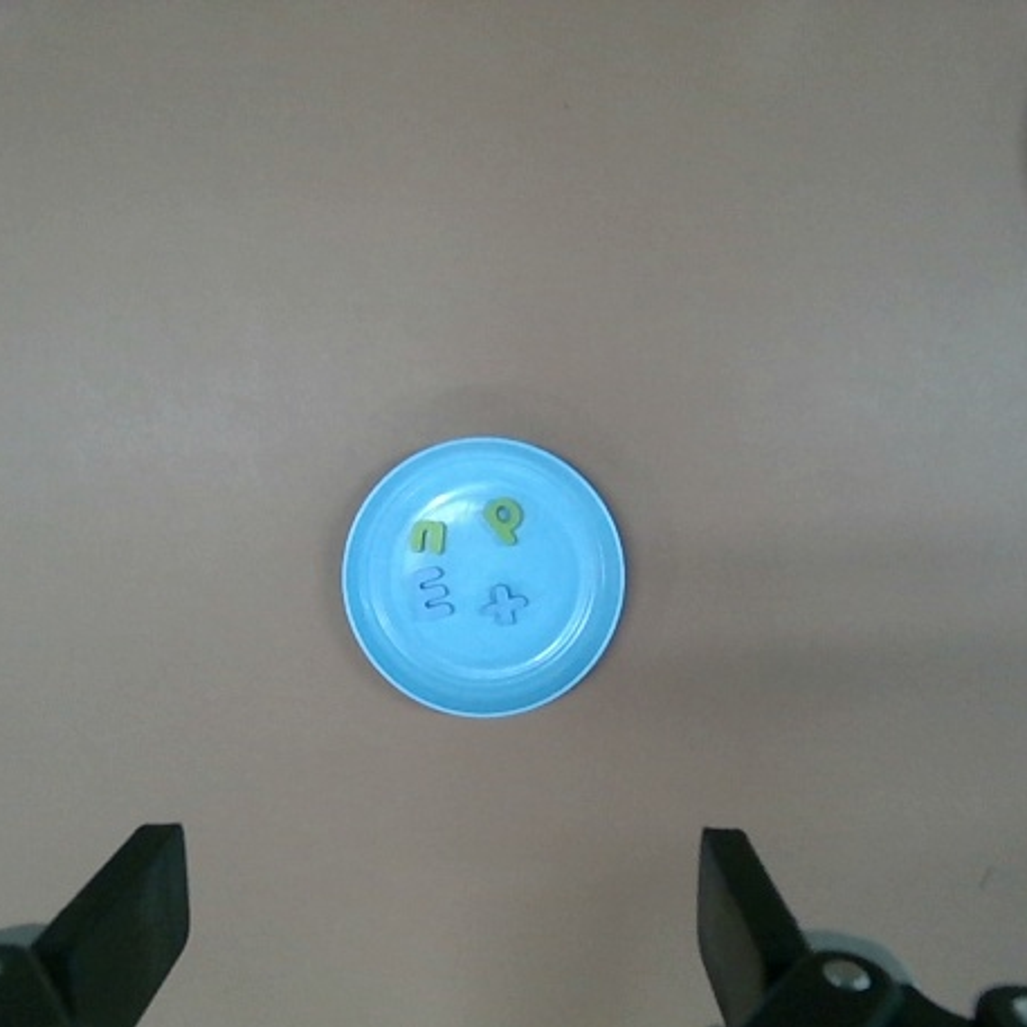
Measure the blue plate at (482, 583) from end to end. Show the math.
True span ≈ 20.0 cm
Endpoints: (342, 578), (623, 578)
Span in pixels = 623 - 342 = 281 px
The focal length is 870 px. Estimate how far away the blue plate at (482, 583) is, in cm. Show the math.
Depth = focal length * true span / span in pixels = 870 * 20.0 / 281 = 61.9 cm
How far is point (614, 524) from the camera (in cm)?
61.2
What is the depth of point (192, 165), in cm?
61.8
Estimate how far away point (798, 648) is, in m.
0.648
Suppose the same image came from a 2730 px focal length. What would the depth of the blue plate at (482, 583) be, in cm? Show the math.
Depth = focal length * true span / span in pixels = 2730 * 20.0 / 281 = 194.3 cm
